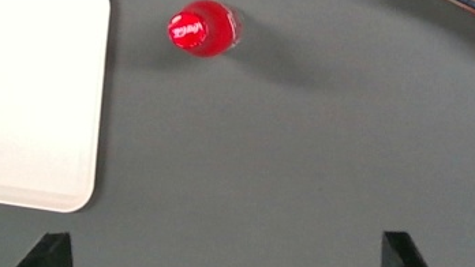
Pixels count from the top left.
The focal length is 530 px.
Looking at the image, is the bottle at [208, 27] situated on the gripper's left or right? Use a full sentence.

Relative to my fingers, the bottle at [208, 27] is on my left.

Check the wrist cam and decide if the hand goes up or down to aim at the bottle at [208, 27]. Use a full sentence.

Judging by the wrist camera, the tool tip reaches alignment with the bottle at [208, 27] by moving up.

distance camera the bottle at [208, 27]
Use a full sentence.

The distance from the camera to the bottle at [208, 27] is 408 mm.

